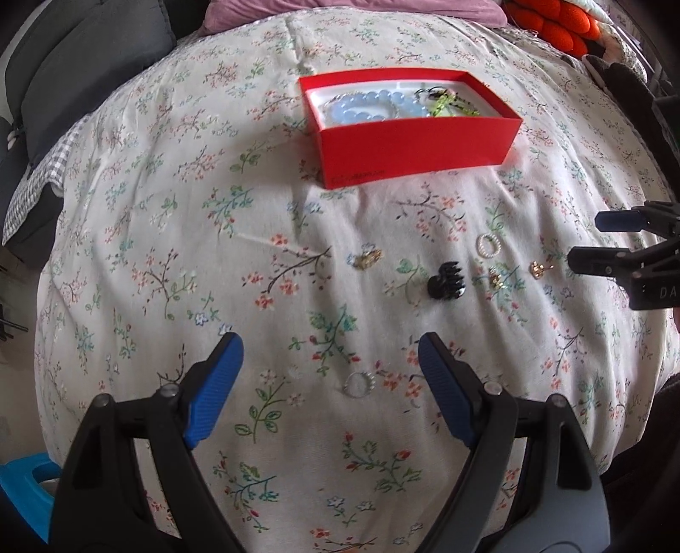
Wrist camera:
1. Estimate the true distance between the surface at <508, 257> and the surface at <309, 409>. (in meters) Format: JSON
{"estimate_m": 0.173}
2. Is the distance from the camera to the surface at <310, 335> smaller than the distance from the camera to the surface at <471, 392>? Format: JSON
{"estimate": false}
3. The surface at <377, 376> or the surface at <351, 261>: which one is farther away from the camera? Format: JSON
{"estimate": "surface at <351, 261>"}
